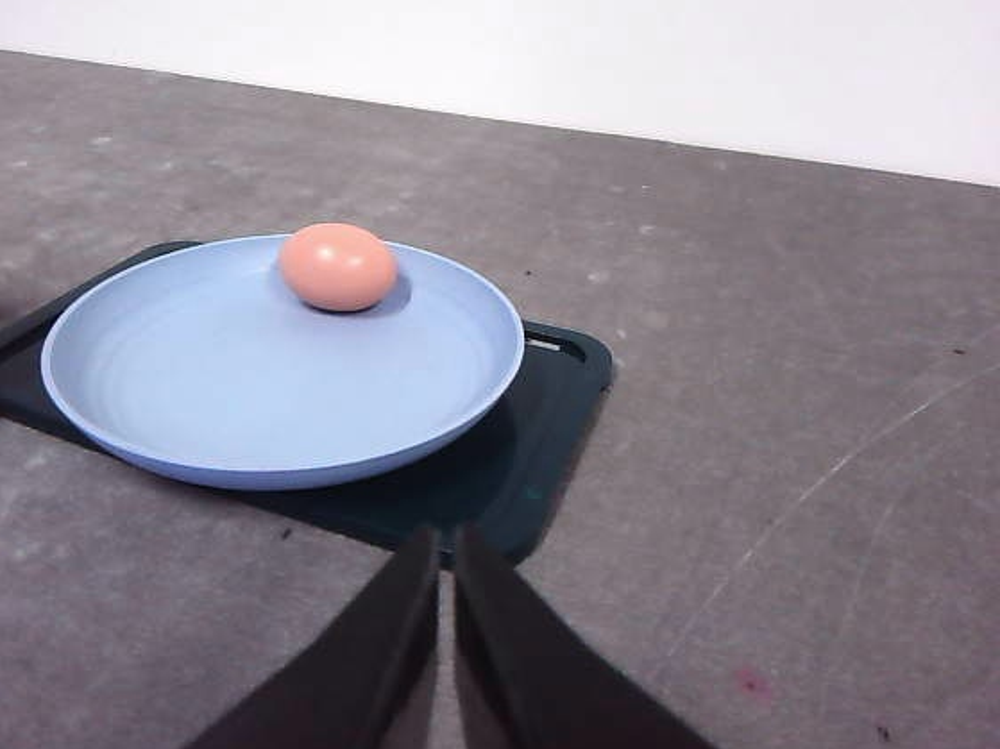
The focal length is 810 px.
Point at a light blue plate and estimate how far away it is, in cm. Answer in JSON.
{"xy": [190, 363], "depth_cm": 36.4}
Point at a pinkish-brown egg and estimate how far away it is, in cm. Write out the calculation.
Position in the image: (338, 265)
Edges: (279, 267), (396, 267)
Apparent size = 396 - 279 = 117 px
Actual size ≈ 5.6 cm
Distance = focal length · actual size / apparent size = 810 · 5.6 / 117 = 38.8 cm
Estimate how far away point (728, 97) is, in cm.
67.0
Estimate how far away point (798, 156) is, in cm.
67.6
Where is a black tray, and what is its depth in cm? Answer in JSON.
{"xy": [496, 479], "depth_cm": 31.1}
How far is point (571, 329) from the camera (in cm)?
42.2
